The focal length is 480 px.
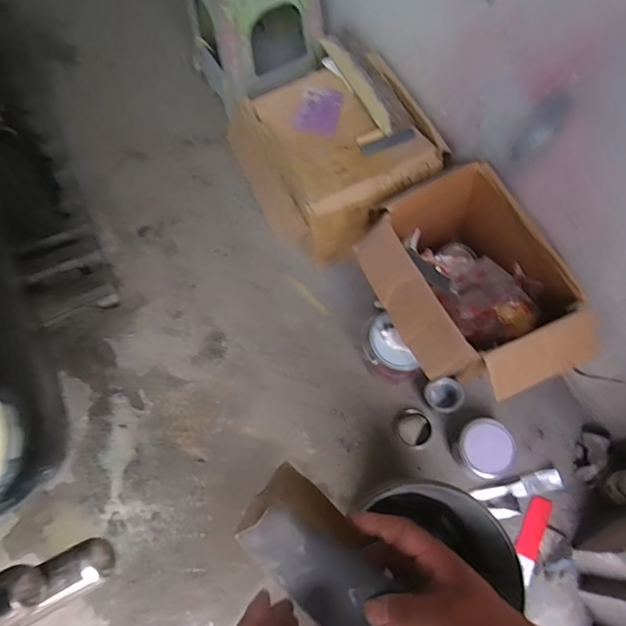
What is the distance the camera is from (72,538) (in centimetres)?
114.7

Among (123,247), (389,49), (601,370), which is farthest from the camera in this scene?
(123,247)

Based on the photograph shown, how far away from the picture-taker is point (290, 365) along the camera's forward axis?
133.3 cm

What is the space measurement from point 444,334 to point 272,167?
24.71 inches

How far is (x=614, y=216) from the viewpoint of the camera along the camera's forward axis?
926 mm

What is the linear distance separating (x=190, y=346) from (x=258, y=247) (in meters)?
0.358

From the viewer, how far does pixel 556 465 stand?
1.224m

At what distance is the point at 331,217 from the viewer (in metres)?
1.197

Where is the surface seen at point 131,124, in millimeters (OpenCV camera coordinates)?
(-718, -746, 1901)

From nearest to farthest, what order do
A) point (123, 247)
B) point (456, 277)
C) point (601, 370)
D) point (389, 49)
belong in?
point (601, 370) < point (456, 277) < point (389, 49) < point (123, 247)

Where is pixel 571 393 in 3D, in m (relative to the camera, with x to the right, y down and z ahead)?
(0.688, 0.213, 1.273)

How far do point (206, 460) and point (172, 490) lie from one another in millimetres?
109

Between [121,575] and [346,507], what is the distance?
54.7 centimetres

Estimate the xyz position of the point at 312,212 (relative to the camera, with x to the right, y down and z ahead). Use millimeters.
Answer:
(-2, -251, 1197)

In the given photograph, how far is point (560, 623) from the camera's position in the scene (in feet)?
3.608

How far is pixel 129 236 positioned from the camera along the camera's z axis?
152.2 cm

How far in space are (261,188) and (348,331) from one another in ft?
1.626

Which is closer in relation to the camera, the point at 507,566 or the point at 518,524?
the point at 507,566

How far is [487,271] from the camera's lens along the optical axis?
1.143 meters

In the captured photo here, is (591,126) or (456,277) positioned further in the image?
(456,277)

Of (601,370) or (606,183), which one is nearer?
(606,183)

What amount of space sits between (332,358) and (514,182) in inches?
25.24

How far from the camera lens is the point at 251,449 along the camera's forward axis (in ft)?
4.094
